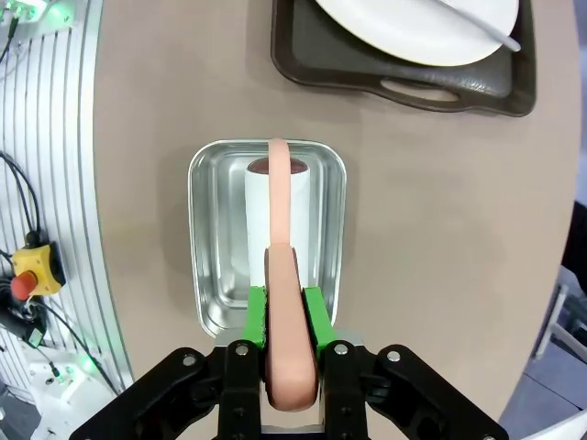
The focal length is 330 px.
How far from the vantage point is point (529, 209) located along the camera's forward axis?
341 mm

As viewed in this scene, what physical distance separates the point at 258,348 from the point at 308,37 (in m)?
0.279

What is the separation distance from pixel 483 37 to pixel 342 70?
0.158 m

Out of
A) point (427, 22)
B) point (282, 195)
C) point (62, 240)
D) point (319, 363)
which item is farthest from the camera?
point (62, 240)

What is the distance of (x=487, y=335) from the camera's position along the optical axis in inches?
15.21

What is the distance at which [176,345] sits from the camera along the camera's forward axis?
1.183 ft

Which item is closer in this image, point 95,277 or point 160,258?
point 160,258

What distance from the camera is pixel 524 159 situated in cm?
32.4

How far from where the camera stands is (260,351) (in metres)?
0.109

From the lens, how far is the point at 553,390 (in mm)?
1590

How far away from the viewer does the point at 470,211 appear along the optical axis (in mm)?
336

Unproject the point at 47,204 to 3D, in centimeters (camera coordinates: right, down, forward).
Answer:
(-41.2, -3.4, 44.5)

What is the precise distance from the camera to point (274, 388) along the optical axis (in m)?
0.101

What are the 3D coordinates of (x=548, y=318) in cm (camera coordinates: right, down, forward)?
(140.8, 51.7, 141.8)

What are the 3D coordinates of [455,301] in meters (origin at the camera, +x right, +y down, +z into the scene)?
(0.194, 0.092, 0.366)

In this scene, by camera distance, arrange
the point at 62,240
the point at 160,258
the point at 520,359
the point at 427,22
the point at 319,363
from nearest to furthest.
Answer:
the point at 319,363 → the point at 427,22 → the point at 160,258 → the point at 520,359 → the point at 62,240

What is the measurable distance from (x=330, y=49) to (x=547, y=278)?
1.346 feet

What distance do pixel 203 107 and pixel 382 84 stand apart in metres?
0.173

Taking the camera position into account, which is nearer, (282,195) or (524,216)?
(282,195)

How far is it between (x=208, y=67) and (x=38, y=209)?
406 millimetres

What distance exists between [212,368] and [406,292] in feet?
0.993

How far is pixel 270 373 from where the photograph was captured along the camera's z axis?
10.4 cm

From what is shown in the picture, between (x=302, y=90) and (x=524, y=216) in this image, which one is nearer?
(x=302, y=90)
